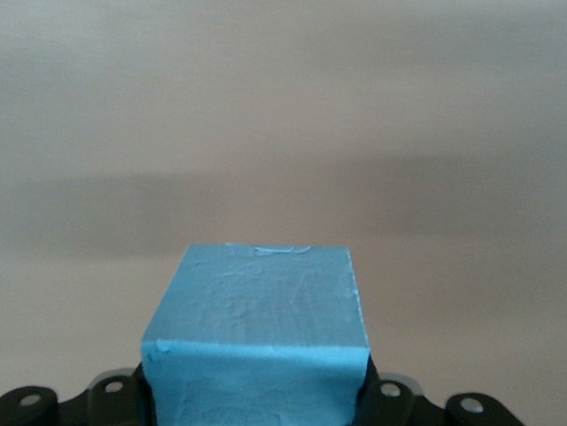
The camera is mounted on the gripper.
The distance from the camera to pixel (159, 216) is 32.5 centimetres.
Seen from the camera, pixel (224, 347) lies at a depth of 11.7 centimetres.
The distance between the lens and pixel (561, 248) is 33.1 centimetres.
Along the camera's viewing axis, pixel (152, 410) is 12.4 centimetres out.
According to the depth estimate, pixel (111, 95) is 29.0 centimetres from the camera.
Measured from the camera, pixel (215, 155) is 30.6 centimetres away.
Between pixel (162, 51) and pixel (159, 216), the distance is 11.7 centimetres.
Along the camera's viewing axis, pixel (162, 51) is 27.9 centimetres out.
